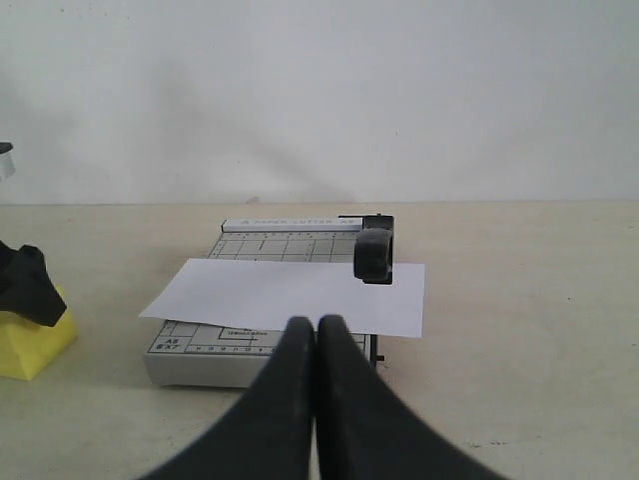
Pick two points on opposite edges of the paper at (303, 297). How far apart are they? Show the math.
True span ≈ 24.2 cm
Edge pixels: (160, 294), (424, 300)
Span in pixels = √((424 − 160)² + (300 − 294)²) = 264 px
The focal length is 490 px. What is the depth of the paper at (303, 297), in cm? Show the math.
Depth = focal length × true span / span in pixels = 490 × 24.2 / 264 = 44.9 cm
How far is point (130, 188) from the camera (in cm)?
76.2
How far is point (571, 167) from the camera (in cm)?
64.5
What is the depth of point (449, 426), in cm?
35.3
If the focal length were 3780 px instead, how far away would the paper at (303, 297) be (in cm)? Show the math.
Depth = focal length × true span / span in pixels = 3780 × 24.2 / 264 = 346.5 cm
